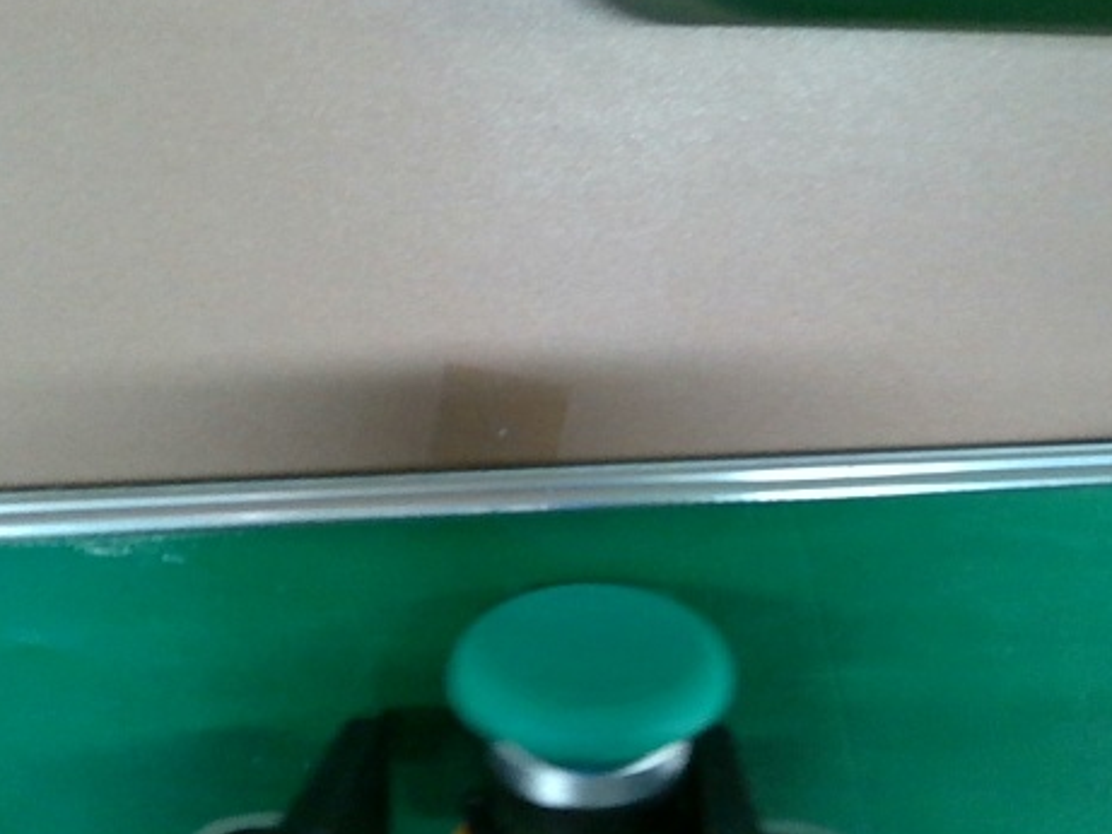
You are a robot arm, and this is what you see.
(1) Determine whether the green-capped button is wider than 8.2 cm. Yes or no?
Solution: No
(2) Please tell me the depth of the green-capped button as seen from the camera. In cm, please. Roughly is fine. Number only.
Solution: 13
